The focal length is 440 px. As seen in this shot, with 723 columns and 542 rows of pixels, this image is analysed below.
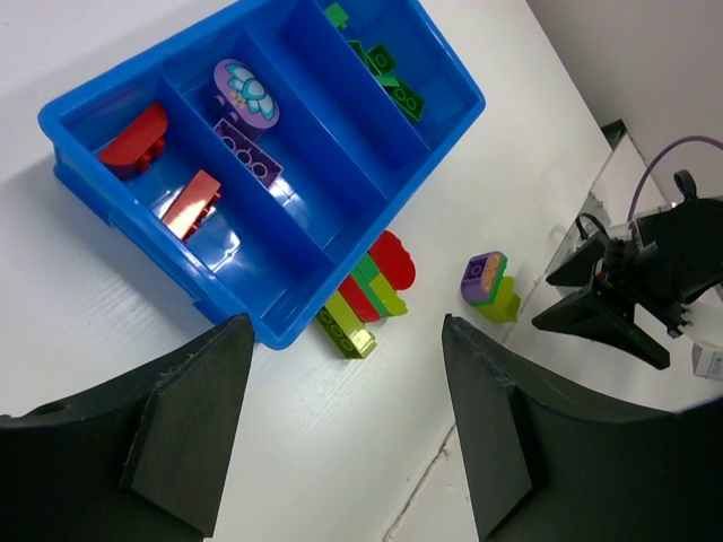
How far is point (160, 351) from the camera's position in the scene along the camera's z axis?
1.074 feet

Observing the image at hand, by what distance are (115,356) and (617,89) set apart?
0.852m

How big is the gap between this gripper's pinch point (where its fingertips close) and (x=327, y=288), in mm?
171

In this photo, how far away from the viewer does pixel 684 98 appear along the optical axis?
71.8cm

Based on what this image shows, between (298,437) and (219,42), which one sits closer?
(219,42)

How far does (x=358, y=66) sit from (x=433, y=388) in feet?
1.072

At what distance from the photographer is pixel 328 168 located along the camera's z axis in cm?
40.5

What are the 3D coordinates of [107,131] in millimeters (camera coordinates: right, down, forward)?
(-178, -97, 303)

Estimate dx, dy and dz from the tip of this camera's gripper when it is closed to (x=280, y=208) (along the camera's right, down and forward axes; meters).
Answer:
(-0.058, -0.067, 0.188)

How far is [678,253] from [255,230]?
33.0 cm

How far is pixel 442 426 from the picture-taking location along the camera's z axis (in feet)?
1.506

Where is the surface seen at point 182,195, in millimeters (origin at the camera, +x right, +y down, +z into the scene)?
(-134, -55, 322)

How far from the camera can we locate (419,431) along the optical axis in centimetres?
44.2

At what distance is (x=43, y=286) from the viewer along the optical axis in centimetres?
29.5

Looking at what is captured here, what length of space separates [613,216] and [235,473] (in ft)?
2.243

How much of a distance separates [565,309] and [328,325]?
0.231 m

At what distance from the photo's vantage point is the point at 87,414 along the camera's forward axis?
0.069 meters

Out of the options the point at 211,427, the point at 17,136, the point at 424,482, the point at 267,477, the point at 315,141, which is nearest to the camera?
the point at 211,427

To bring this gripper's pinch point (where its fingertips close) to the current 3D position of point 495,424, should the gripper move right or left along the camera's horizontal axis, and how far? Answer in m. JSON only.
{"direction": "right", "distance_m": 0.034}

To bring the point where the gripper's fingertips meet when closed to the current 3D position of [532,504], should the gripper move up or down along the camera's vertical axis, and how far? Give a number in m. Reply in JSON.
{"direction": "down", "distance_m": 0.021}

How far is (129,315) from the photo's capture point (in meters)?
0.320

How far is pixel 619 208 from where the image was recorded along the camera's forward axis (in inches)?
29.16

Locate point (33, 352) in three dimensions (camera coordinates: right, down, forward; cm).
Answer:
(-21.7, 5.3, 28.6)

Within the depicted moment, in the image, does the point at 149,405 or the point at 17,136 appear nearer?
the point at 149,405

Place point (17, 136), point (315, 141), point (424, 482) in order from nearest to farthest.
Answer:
point (17, 136)
point (315, 141)
point (424, 482)

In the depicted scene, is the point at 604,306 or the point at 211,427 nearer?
the point at 211,427

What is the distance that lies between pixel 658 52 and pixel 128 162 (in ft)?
2.594
